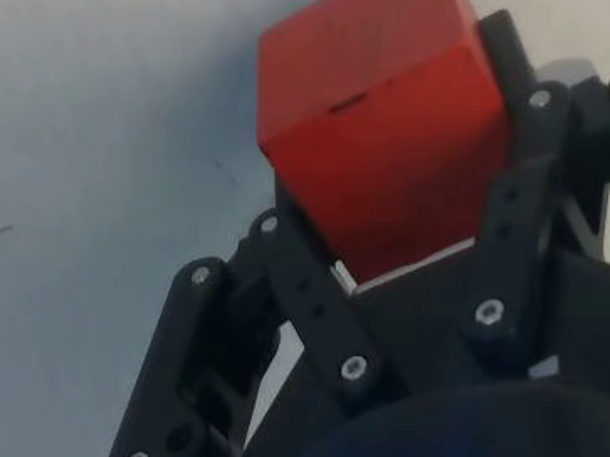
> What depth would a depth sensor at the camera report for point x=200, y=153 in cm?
31.2 centimeters
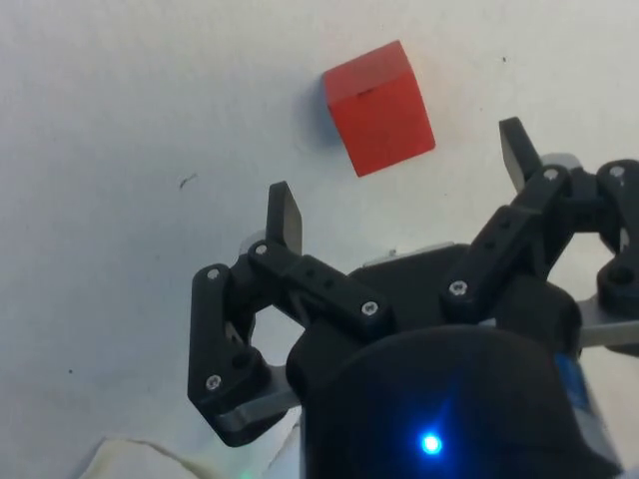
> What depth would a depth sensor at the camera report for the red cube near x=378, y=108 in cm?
33.0 centimeters
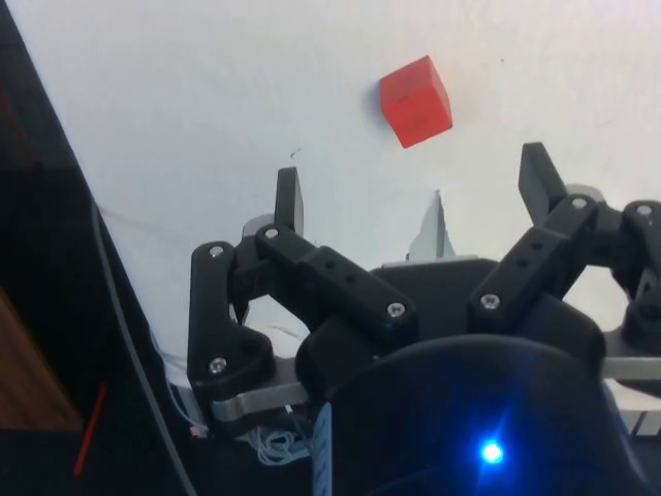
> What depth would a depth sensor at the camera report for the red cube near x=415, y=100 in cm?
53.5 centimeters
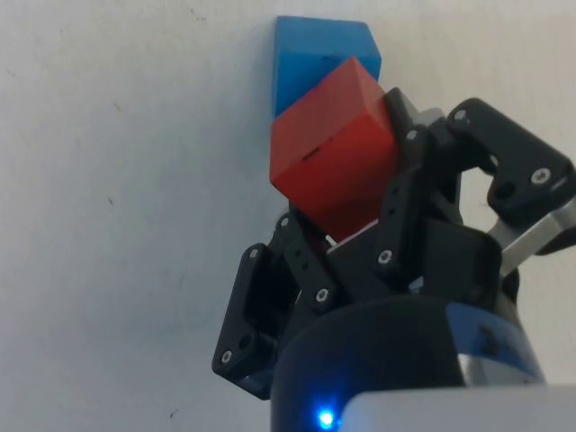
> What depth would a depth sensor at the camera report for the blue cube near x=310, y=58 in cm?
25.8 centimeters
